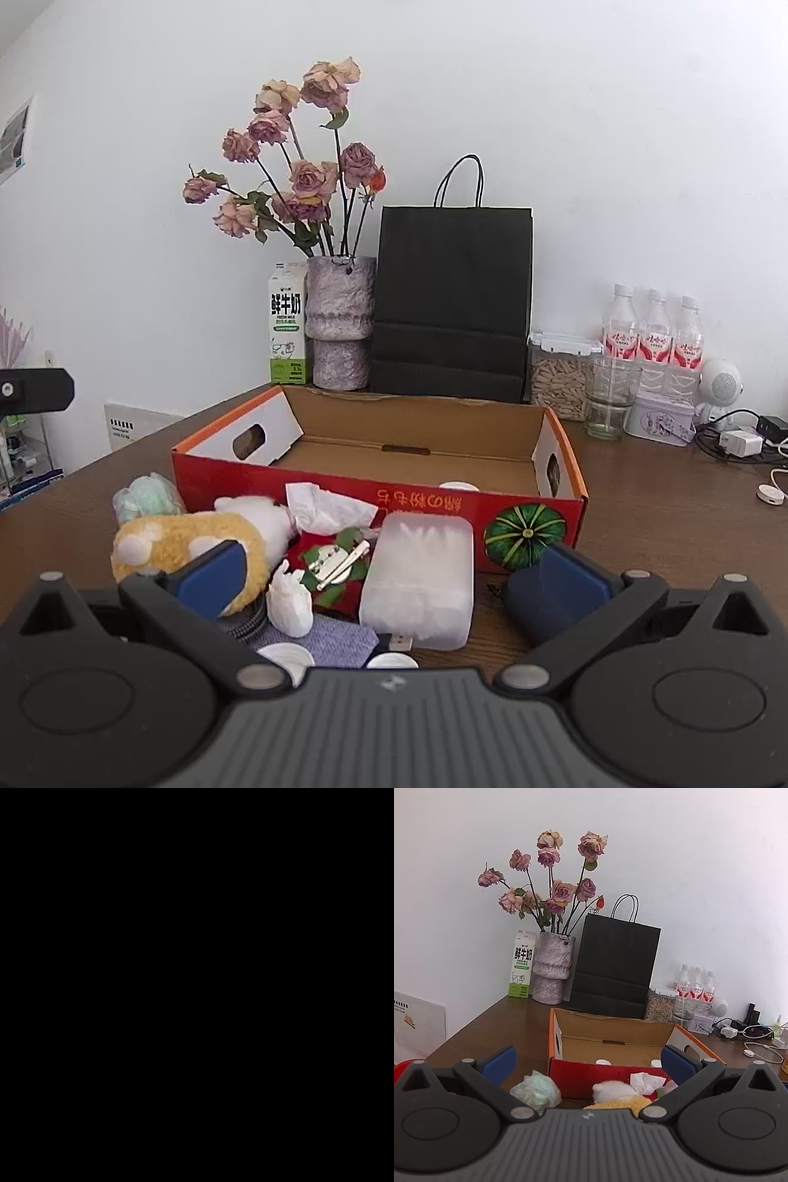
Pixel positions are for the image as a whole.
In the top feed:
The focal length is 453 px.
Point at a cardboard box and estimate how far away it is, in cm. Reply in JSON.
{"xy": [389, 448], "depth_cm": 55.2}
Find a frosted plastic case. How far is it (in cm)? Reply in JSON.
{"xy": [421, 575], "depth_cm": 25.6}
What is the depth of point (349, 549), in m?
0.290
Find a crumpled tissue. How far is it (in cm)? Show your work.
Position in the image: (328, 509)
Edge pixels: (286, 500), (366, 527)
Apparent span = √((366 - 286)² + (527 - 500)²) = 84 px
Physical span ≈ 5.9 cm
Depth = focal length · physical span / apparent span = 453 · 5.9 / 84 = 31.8 cm
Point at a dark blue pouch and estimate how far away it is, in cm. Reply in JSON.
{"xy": [522, 598], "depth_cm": 26.5}
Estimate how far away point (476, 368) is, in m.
0.702
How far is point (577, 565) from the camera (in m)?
0.106
